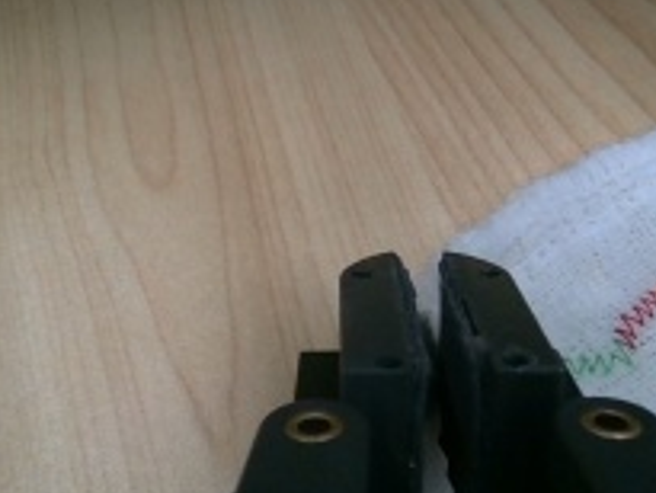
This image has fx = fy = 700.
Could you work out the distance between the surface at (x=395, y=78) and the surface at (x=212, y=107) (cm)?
approx. 3.7 centimetres

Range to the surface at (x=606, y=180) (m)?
approx. 0.131 metres

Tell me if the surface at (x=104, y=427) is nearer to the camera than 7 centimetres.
no

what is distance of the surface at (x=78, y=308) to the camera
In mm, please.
approx. 116 millimetres

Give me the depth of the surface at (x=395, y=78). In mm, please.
approx. 142 millimetres

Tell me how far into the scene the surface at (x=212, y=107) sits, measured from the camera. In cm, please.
approx. 13.7 centimetres

